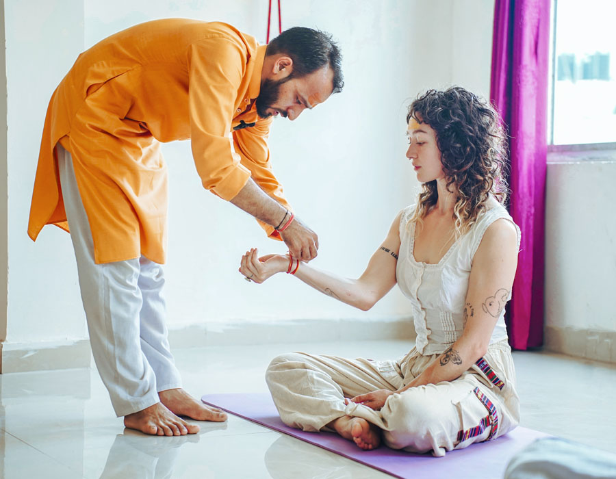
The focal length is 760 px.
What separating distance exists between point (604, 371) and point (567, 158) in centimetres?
121

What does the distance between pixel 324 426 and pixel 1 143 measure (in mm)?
2054

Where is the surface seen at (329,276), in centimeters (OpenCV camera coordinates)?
(7, 12, 244)

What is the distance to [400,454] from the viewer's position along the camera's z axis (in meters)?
2.12

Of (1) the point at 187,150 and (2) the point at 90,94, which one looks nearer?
(2) the point at 90,94

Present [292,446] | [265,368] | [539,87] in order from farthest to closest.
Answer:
[539,87], [265,368], [292,446]

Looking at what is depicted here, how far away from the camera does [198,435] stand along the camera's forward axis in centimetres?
230

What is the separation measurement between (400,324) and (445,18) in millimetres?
1935

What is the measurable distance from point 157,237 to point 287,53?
2.30 feet

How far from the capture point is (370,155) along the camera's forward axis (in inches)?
180

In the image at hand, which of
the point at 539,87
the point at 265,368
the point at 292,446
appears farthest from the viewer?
the point at 539,87

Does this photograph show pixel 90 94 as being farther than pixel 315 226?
No

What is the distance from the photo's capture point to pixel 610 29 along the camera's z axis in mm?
3986

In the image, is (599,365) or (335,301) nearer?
(599,365)

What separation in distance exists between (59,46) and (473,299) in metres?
2.28

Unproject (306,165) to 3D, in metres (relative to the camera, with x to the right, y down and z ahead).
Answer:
(-0.01, -0.43, 4.38)

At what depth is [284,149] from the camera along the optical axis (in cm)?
430

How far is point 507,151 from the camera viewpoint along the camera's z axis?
13.6 ft

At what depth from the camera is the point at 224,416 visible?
98.0 inches

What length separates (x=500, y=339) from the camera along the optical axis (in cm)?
228

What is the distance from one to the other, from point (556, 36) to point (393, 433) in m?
2.93

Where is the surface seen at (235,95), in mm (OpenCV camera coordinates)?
(-201, -401, 2104)

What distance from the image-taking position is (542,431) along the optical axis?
2.46 meters
